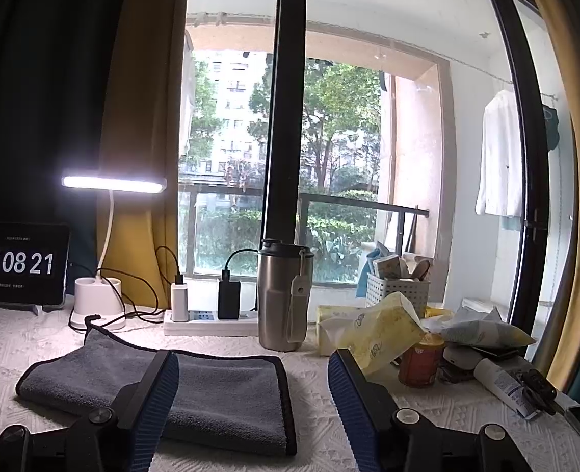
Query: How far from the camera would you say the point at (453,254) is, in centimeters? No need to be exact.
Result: approx. 217 centimeters
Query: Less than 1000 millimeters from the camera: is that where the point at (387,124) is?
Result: no
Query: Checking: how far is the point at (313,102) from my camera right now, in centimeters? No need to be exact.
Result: approx. 240 centimeters
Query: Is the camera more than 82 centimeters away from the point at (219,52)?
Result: yes
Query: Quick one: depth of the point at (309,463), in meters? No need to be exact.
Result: approx. 0.22 meters
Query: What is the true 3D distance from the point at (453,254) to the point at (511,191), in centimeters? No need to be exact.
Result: approx. 83 centimeters
